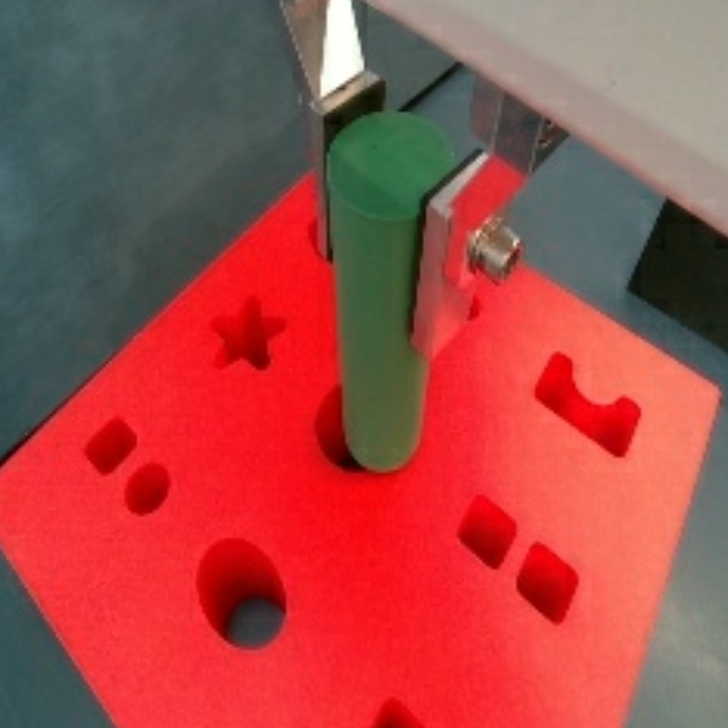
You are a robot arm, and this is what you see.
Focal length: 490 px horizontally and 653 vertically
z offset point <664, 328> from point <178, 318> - 7 cm
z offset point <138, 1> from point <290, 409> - 8 cm
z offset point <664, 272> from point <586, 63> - 23 cm
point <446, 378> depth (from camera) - 22 cm
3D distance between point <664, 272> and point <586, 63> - 28 cm
